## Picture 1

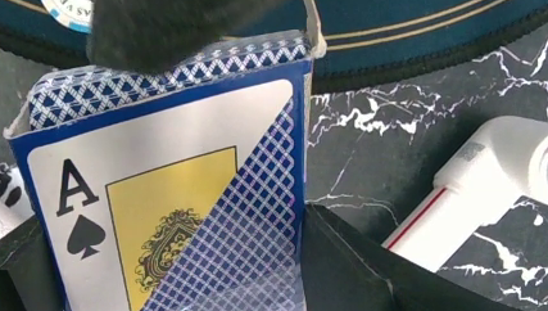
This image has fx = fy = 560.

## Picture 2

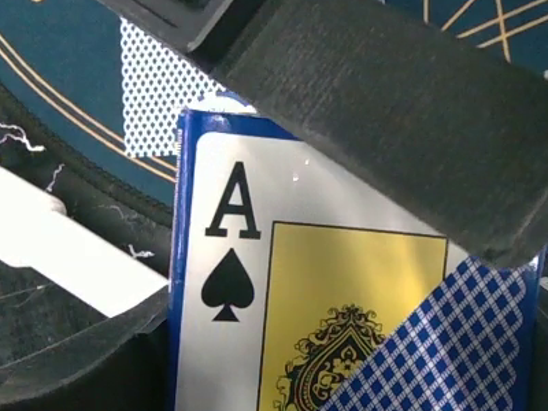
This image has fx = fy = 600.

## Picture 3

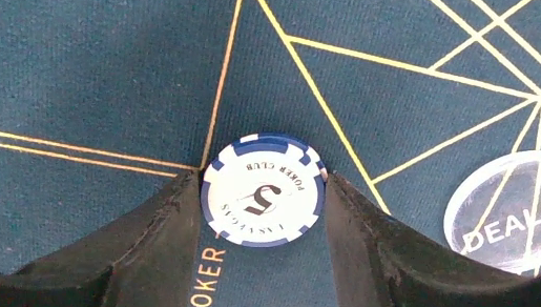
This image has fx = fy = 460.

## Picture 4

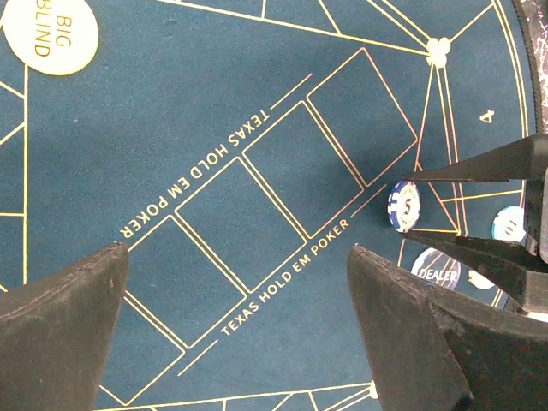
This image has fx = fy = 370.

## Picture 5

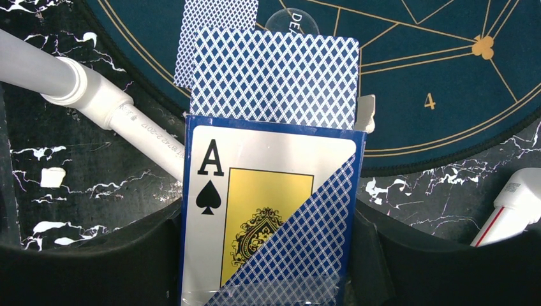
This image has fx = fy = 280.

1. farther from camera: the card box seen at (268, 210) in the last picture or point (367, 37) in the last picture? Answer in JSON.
{"estimate": "point (367, 37) in the last picture"}
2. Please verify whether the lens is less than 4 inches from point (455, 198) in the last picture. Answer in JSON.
{"estimate": false}
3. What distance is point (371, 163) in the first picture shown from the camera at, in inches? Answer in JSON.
{"estimate_in": 10.8}
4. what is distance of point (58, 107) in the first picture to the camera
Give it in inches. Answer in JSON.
{"estimate_in": 4.1}
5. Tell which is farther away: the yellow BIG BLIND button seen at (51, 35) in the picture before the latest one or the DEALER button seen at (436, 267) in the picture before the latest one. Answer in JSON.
{"estimate": "DEALER button"}
